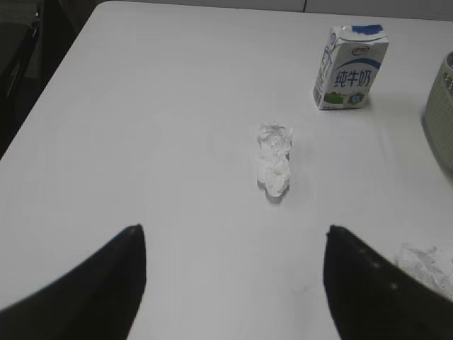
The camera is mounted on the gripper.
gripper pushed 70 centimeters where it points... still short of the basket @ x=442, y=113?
no
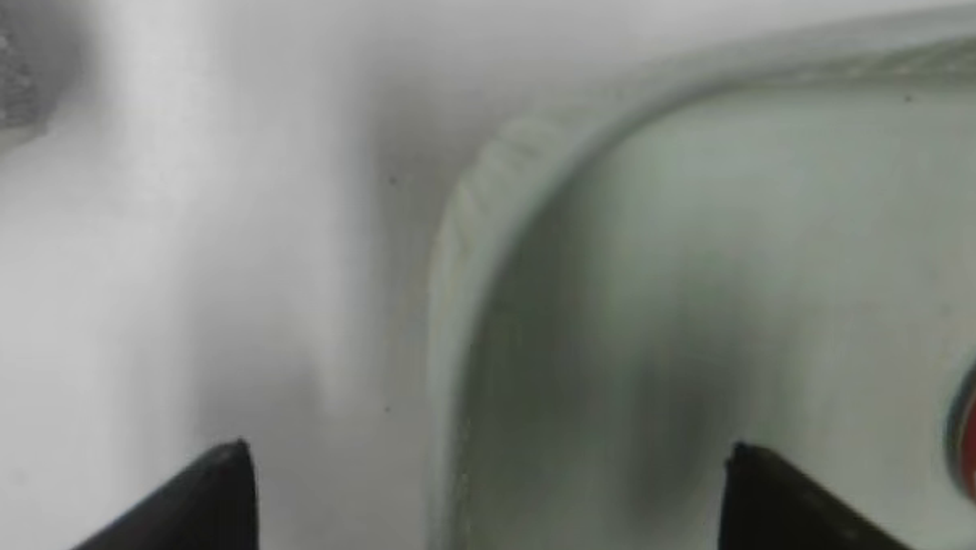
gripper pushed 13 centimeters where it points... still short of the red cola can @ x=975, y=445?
no
